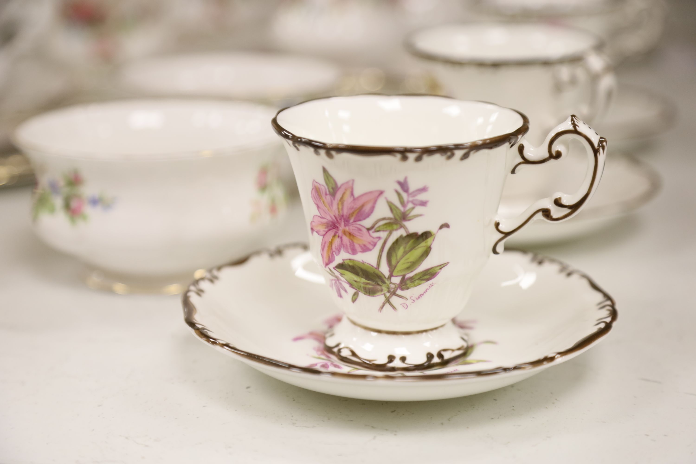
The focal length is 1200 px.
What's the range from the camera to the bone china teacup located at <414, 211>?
around 14.4 in
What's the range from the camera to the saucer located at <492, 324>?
around 16.4 in
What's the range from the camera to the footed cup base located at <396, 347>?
around 15.4 in
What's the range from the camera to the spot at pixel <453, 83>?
around 20.2 in
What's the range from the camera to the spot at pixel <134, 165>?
around 17.3 in
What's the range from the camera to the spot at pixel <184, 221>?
around 17.8 in
